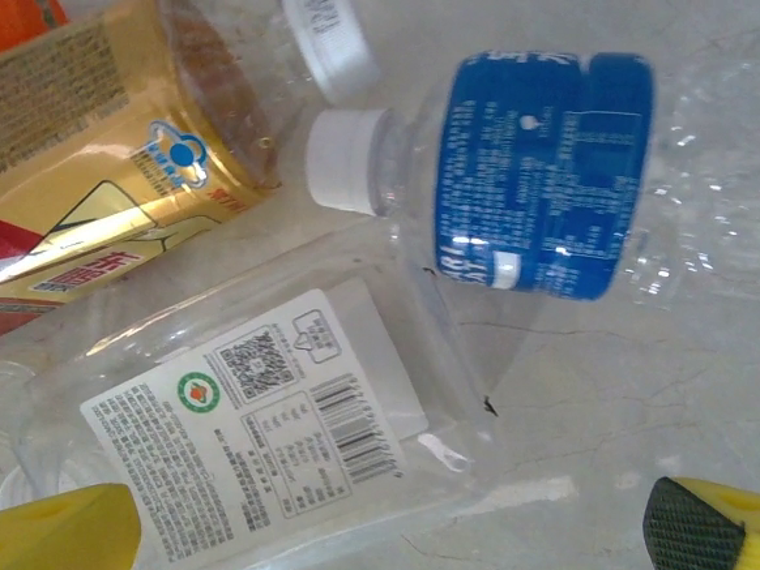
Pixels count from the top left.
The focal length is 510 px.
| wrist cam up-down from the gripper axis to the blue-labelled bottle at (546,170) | 51 mm up |
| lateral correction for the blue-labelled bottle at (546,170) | right |
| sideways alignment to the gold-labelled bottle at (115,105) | 67 mm to the left |
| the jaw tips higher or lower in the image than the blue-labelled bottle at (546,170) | lower |
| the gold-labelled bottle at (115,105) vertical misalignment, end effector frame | 64 mm up |
